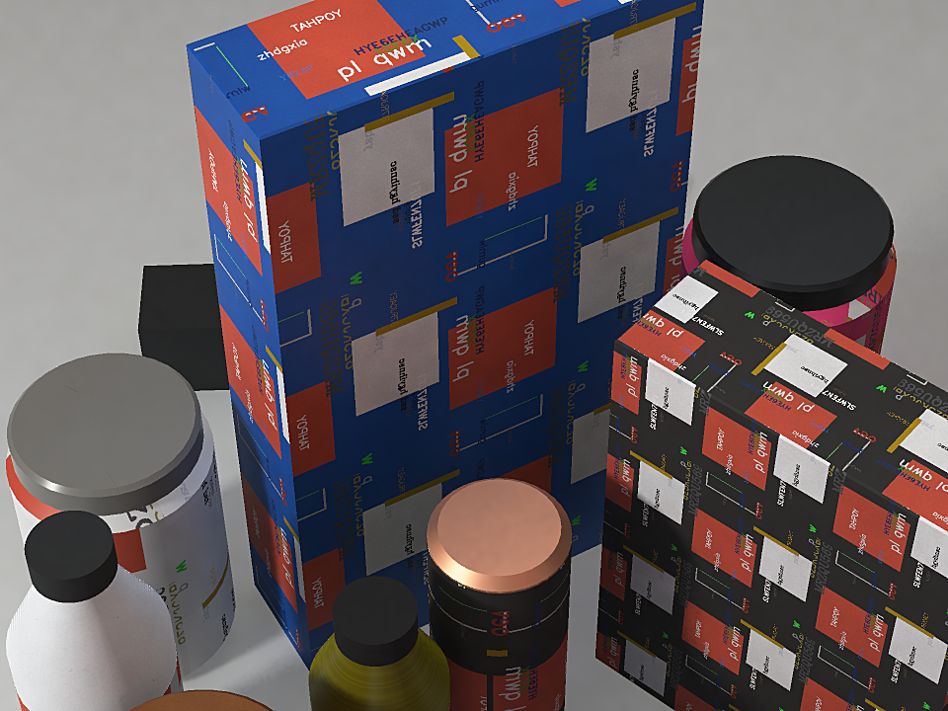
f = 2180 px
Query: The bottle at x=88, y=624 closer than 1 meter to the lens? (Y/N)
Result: Y
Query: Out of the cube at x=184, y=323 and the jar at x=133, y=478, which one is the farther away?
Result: cube
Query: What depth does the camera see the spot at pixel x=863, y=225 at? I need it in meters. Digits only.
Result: 0.892
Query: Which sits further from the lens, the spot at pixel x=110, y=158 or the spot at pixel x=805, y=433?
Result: spot at pixel x=110, y=158
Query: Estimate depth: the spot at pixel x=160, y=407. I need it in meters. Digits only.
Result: 0.842
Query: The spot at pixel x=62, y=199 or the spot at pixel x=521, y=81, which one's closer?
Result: spot at pixel x=521, y=81
